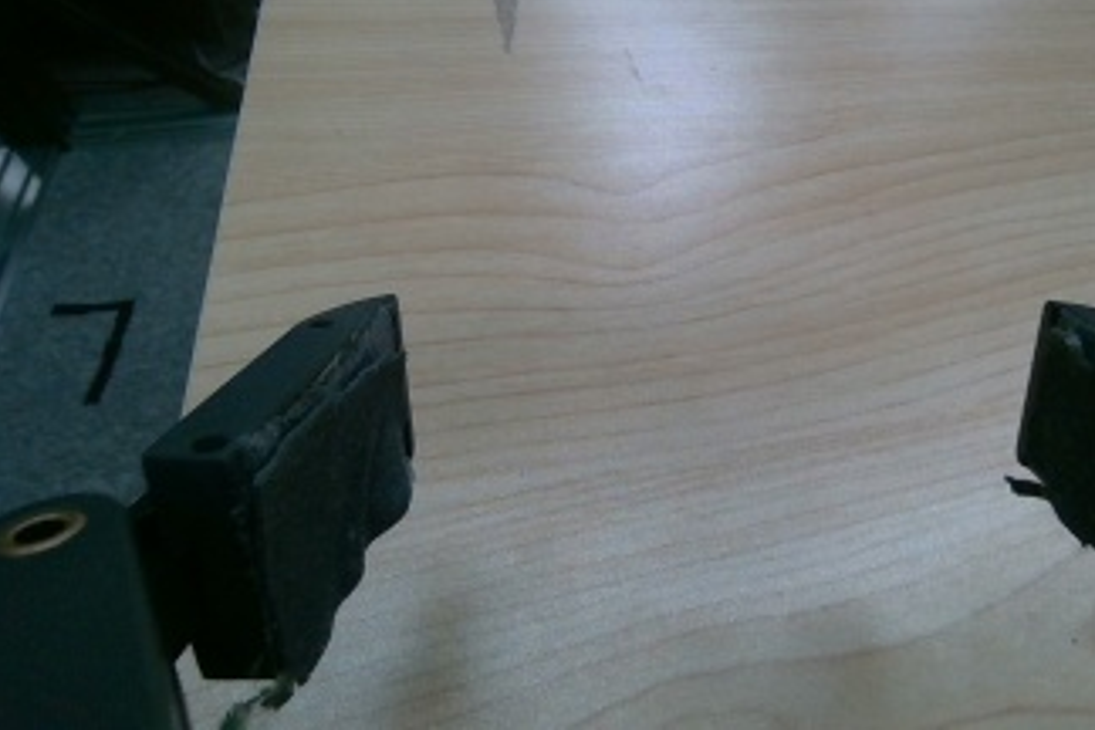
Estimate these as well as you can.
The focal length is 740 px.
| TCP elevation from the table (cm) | 3 |
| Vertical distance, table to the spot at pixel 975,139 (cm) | 0 |
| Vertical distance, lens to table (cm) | 12 |
